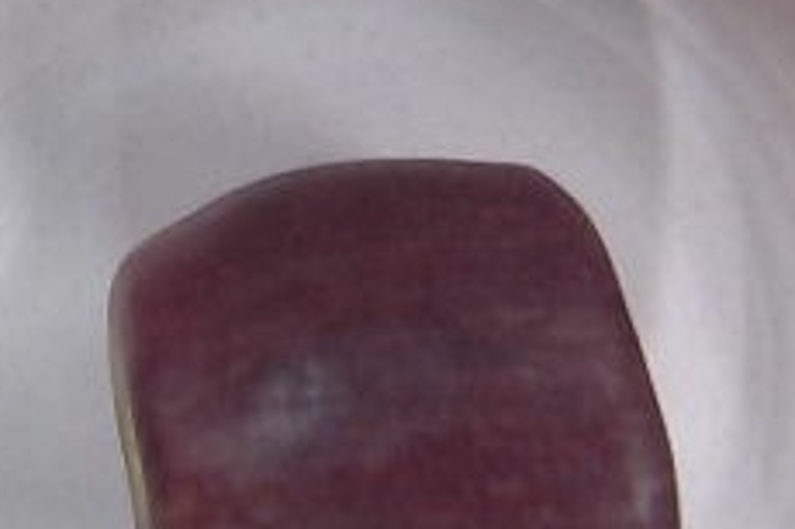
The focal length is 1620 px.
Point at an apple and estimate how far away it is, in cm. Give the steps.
Pixel: (399, 440)
Edge pixels: (133, 493), (660, 416)
Apparent span = sqrt((660 - 133)**2 + (493 - 416)**2) = 533 px
True span ~ 5.9 cm
Depth = focal length * true span / apparent span = 1620 * 5.9 / 533 = 17.9 cm
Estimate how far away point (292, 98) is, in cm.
24.4
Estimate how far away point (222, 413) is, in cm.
17.7
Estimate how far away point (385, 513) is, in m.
0.173
